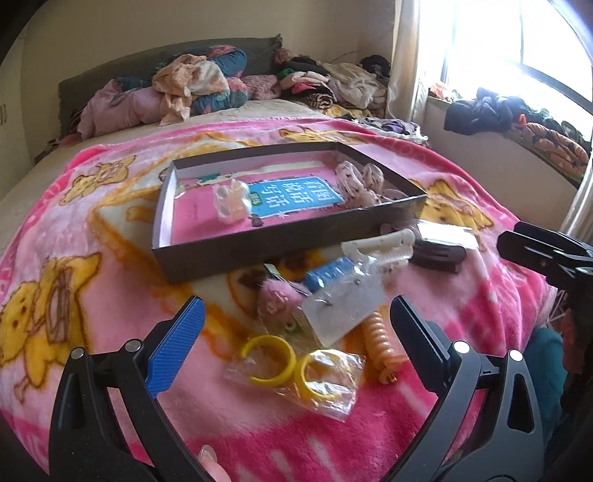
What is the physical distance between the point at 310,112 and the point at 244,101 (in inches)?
16.83

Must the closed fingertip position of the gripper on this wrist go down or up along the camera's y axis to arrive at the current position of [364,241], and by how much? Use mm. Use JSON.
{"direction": "up", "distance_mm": 30}

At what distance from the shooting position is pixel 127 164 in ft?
1.328

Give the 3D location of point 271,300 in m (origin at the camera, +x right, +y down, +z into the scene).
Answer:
(-0.017, 0.044, 0.152)

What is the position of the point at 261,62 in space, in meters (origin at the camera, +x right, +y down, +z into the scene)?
(-0.307, -1.528, 1.565)

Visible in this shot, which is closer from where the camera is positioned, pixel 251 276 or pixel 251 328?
pixel 251 328

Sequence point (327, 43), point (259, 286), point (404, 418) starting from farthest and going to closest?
point (327, 43), point (259, 286), point (404, 418)

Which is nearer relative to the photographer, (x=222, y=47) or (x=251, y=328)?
(x=251, y=328)

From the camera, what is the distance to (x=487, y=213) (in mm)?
327

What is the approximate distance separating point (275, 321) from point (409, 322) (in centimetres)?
9.6

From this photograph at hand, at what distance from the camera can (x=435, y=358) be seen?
2.42 inches

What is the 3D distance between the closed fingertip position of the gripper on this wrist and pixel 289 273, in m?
0.066

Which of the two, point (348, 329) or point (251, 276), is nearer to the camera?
point (348, 329)

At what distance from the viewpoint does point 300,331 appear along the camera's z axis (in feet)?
0.495

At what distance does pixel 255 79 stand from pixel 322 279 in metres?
1.775

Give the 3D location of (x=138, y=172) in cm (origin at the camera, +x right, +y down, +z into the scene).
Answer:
(-31.4, -12.7, 36.5)

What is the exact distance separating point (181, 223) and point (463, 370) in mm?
275

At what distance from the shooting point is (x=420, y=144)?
127.5 centimetres

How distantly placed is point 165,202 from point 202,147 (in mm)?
303

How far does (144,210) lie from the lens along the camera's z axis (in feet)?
0.850

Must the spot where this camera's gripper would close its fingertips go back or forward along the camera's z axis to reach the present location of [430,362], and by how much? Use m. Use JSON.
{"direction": "back", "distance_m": 0.067}

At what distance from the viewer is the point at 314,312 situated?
0.143 m

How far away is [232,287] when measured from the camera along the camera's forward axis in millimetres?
179

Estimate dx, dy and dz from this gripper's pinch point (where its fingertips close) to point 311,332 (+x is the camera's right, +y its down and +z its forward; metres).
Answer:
(0.011, 0.030, 0.014)

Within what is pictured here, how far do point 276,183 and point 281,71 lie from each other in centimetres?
172.1

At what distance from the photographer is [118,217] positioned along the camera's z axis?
0.242 meters

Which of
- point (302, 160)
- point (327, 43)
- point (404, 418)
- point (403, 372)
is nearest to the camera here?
point (404, 418)
